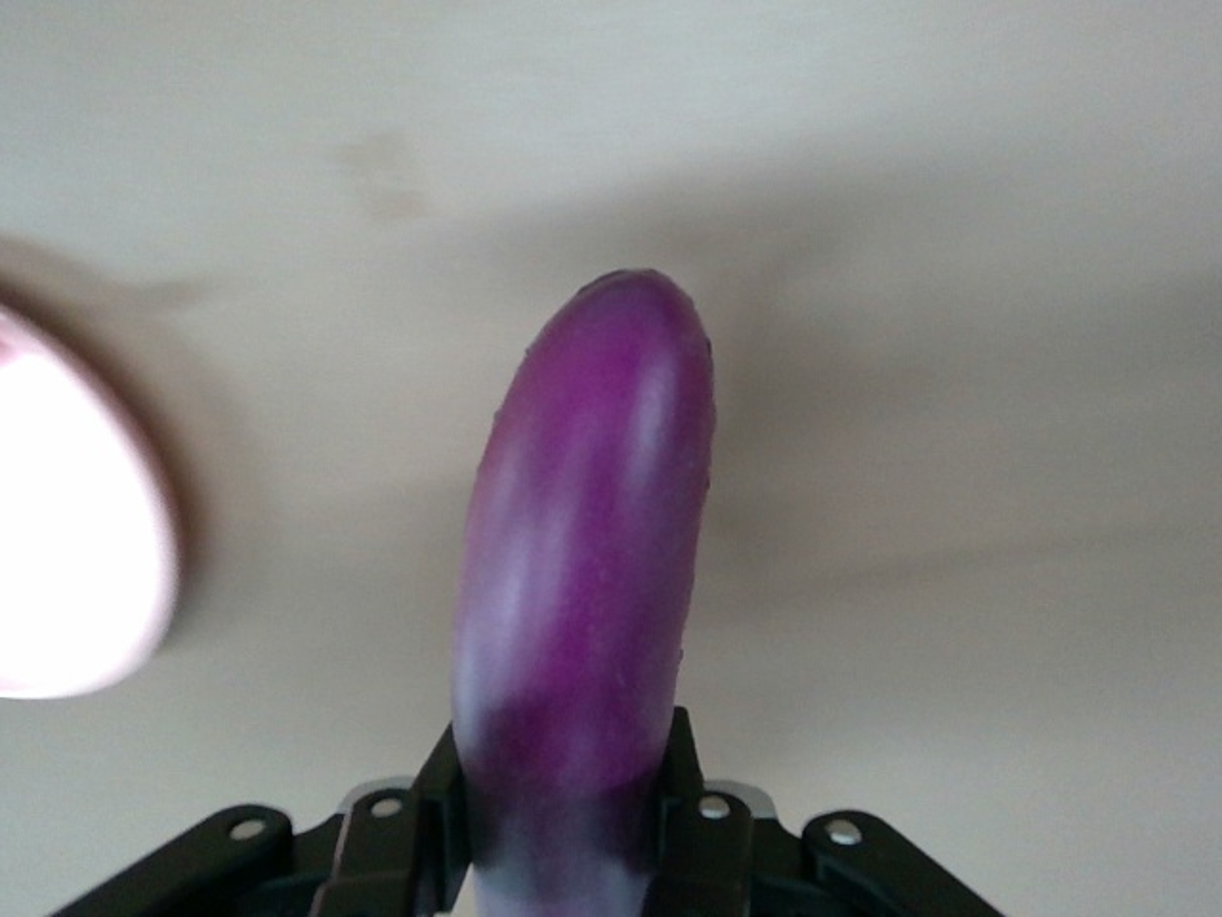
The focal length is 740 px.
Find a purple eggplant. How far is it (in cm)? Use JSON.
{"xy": [592, 482], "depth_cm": 10.8}
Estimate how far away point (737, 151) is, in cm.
23.3
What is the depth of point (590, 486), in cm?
10.8
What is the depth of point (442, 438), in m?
0.29
